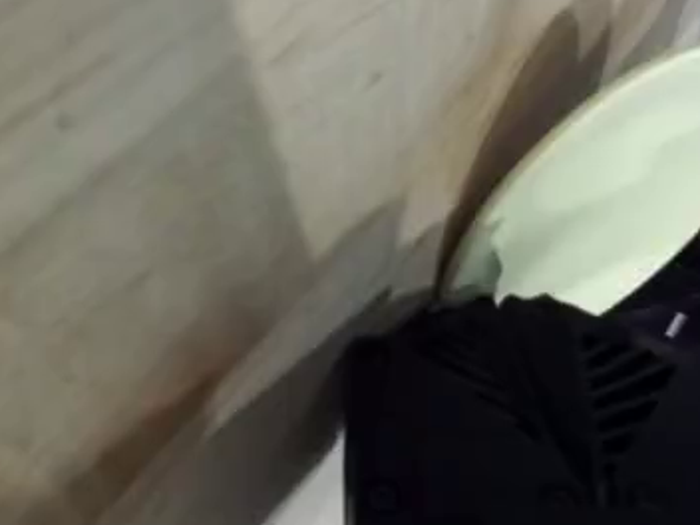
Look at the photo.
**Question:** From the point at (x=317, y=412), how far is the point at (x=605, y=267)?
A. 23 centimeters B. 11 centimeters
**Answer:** B.

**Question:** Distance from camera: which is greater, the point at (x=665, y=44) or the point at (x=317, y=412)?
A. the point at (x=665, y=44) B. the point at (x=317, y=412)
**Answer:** A.

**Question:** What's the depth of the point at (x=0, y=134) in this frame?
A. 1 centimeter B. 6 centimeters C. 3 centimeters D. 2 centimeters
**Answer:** B.

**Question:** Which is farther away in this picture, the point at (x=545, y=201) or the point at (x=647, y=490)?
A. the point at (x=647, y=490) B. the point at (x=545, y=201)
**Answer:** B.

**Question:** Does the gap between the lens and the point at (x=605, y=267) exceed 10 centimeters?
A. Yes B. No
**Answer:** A.

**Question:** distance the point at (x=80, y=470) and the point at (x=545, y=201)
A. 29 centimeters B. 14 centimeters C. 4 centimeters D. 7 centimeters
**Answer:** B.

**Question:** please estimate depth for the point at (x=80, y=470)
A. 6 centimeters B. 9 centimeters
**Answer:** B.

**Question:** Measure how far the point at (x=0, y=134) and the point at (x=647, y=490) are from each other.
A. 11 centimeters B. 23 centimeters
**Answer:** A.

